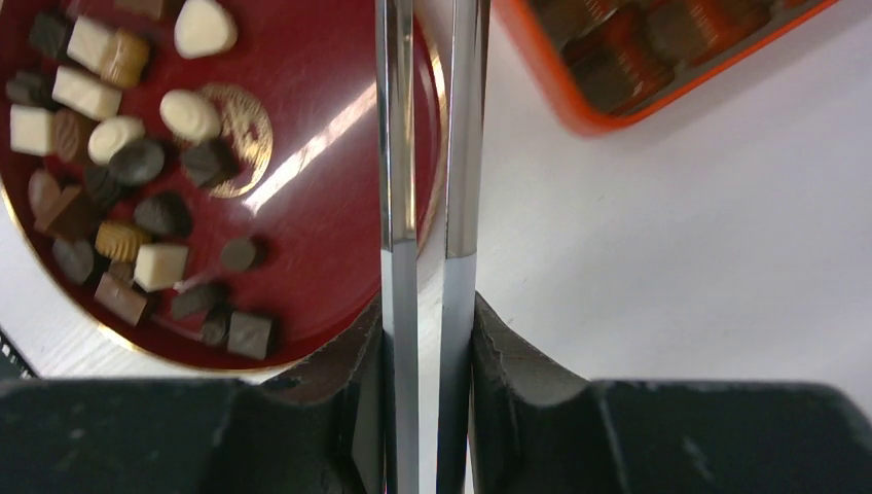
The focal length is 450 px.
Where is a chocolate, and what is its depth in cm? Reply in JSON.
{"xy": [137, 160], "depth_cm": 28.2}
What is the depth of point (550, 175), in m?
0.262
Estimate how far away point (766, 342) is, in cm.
25.8
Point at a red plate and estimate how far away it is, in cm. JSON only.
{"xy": [289, 84], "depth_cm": 27.4}
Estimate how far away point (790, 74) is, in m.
0.234
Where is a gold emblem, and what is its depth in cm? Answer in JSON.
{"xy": [246, 126], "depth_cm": 28.2}
